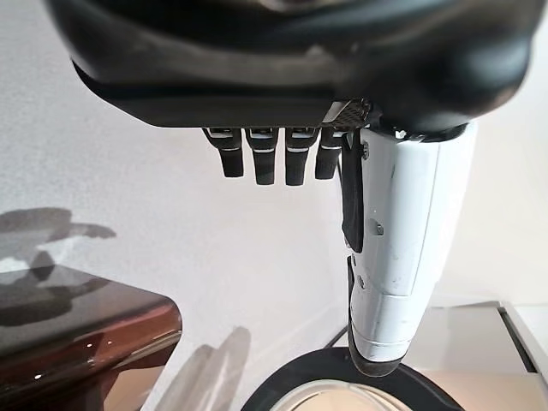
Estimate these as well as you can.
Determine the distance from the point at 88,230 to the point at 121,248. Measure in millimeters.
71mm.

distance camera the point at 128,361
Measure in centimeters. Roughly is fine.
25cm.

